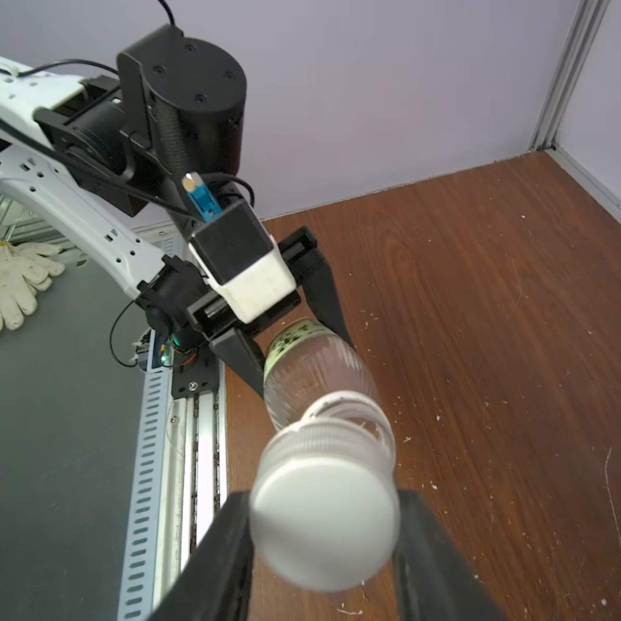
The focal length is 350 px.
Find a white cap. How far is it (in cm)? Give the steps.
Pixel: (324, 497)
Opposite edges: (250, 505), (398, 505)
Size in the image = 398 − 250 = 148 px
Actual size ≈ 3.6 cm
Depth = focal length × actual size ÷ size in the image = 350 × 3.6 ÷ 148 = 8.5 cm
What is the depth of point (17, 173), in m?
0.40
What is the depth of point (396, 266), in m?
0.62
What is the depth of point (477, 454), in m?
0.43
